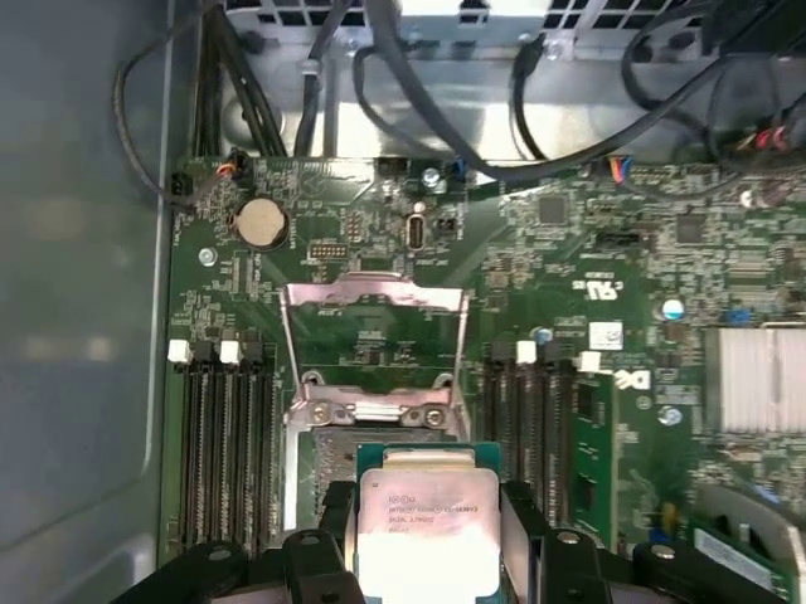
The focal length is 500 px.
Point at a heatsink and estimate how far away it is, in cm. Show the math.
Pixel: (757, 376)
Edges: (756, 329), (756, 433)
Span in pixels = 433 - 329 = 104 px
True span ~ 4.2 cm
Depth = focal length * true span / span in pixels = 500 * 4.2 / 104 = 20.2 cm
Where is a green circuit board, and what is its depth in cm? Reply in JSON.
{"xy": [569, 258], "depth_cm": 21.0}
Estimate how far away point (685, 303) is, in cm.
20.8
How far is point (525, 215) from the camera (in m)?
0.212
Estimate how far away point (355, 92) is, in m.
0.230
